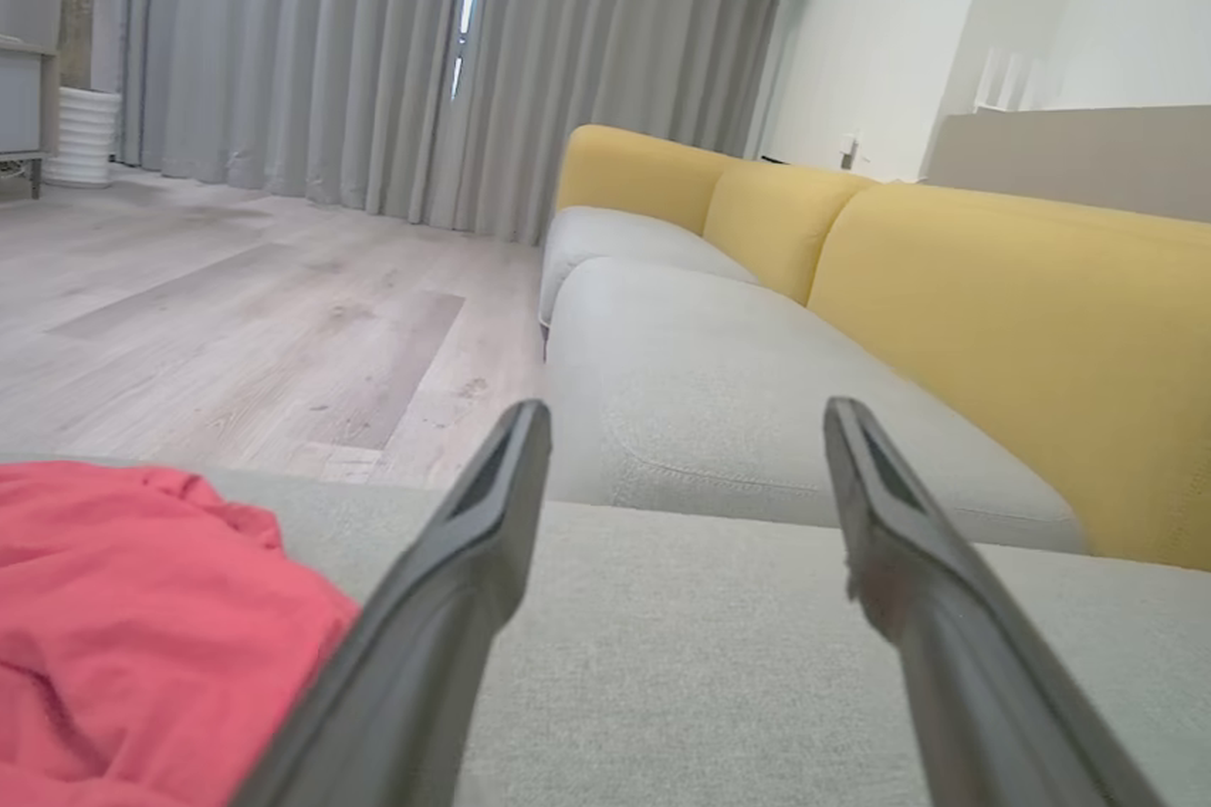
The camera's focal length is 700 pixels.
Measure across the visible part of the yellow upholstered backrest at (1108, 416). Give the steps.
True span ~ 40.2 cm
Edges: (1086, 527), (1150, 218)
Apparent span = sqrt((1150 - 1086)**2 + (527 - 218)**2) = 316 px
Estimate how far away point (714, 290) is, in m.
1.41
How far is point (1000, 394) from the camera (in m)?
0.99
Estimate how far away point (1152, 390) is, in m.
0.77
